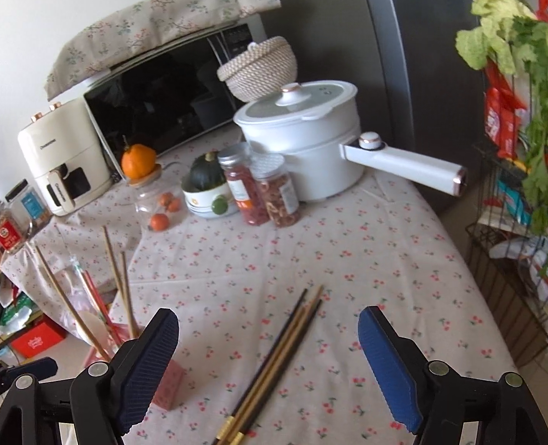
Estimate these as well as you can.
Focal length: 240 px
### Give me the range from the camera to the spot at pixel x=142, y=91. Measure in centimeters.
59.0

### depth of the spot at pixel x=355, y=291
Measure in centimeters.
36.6

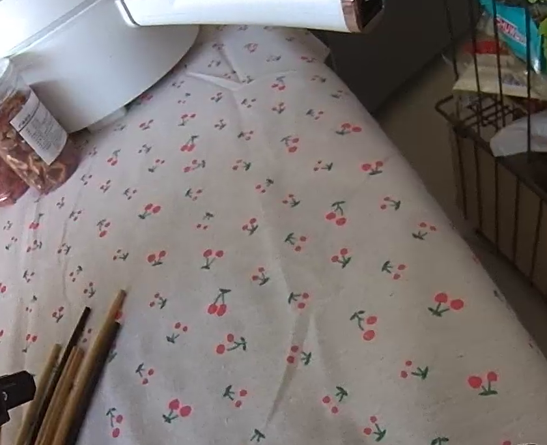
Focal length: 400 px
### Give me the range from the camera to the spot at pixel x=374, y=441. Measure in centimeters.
19.8

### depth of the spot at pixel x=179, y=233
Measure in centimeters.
32.5

